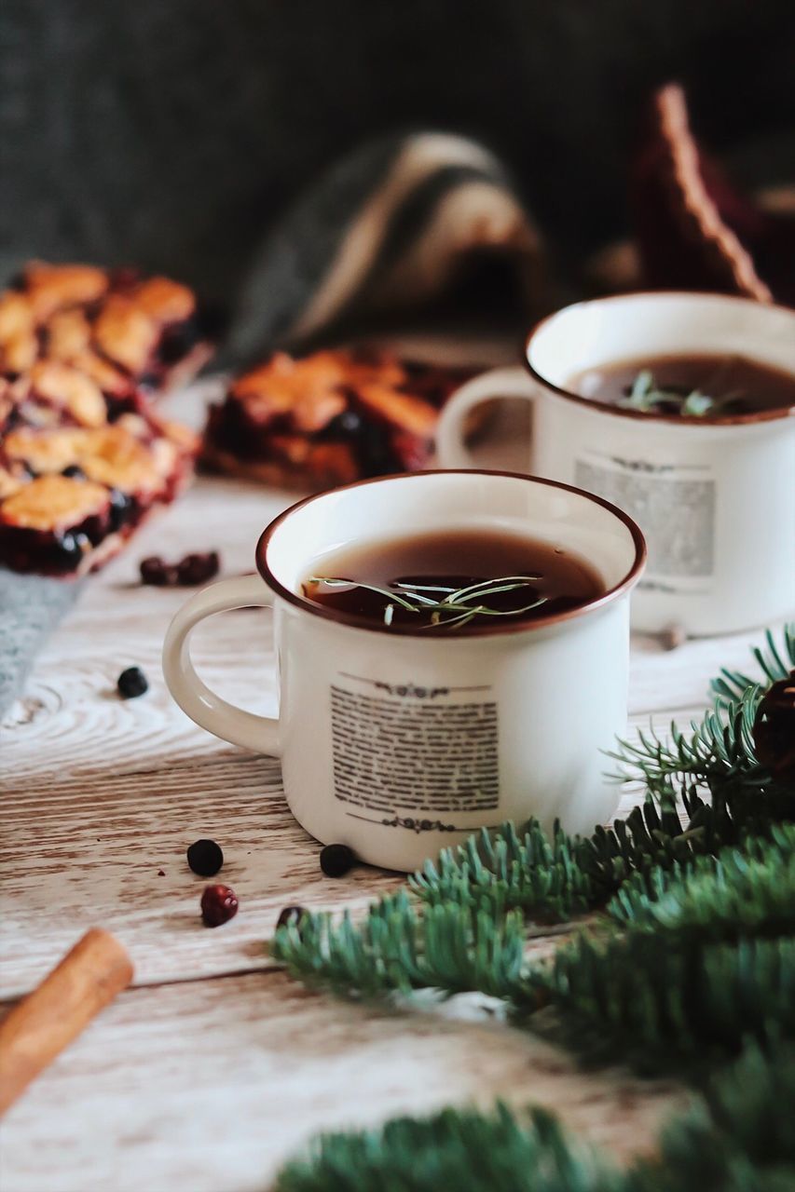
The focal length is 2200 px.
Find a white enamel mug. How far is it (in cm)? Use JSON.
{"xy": [429, 690], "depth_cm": 48.7}
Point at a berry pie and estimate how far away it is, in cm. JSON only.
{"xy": [327, 420], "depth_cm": 73.2}
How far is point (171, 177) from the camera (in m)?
0.923
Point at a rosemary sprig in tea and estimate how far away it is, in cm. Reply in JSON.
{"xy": [443, 600], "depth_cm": 52.6}
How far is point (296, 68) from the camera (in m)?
0.912
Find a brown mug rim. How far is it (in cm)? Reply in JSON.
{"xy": [477, 629], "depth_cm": 48.3}
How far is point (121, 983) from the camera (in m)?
0.482
